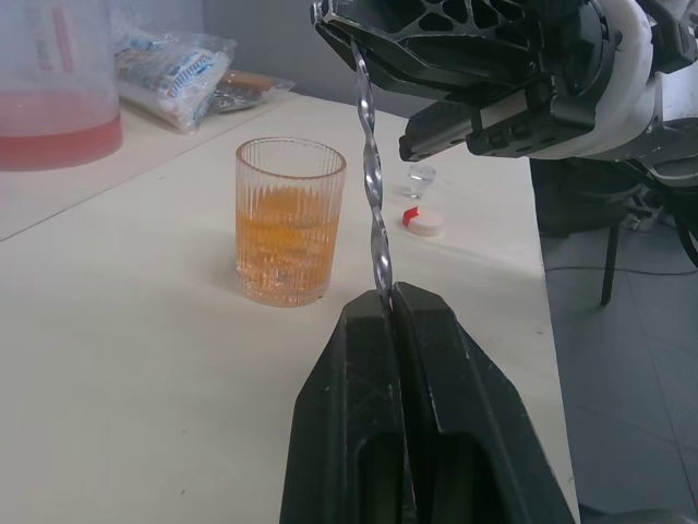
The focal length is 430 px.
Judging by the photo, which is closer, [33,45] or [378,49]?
[378,49]

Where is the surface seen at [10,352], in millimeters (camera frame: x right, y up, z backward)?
(-178, -49, -222)

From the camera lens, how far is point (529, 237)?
0.414m

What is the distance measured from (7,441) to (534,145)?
25.1 centimetres

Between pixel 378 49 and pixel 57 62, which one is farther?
pixel 57 62

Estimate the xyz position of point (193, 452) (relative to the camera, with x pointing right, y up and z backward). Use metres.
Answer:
(-0.069, -0.086, -0.189)

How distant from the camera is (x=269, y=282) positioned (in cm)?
28.5

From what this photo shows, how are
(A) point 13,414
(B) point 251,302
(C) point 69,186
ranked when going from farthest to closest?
(C) point 69,186 > (B) point 251,302 > (A) point 13,414

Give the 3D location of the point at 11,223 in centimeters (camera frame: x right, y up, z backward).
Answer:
(-25.9, 2.7, -32.3)

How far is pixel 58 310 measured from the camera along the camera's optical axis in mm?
252

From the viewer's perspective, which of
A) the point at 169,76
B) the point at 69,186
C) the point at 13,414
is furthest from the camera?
the point at 169,76

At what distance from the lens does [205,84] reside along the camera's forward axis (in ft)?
1.729

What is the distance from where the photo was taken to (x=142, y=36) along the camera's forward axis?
0.588 metres

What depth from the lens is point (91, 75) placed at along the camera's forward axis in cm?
40.6

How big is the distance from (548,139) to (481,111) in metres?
0.027

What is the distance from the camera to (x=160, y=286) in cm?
28.4

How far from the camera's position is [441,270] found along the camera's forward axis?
1.133 ft

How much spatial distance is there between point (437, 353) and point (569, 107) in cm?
12.6

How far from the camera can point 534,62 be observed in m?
0.143

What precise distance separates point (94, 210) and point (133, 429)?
0.754 feet

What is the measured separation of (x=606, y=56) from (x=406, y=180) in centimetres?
34.2

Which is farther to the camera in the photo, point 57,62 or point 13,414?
point 57,62

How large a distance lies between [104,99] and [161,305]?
279mm
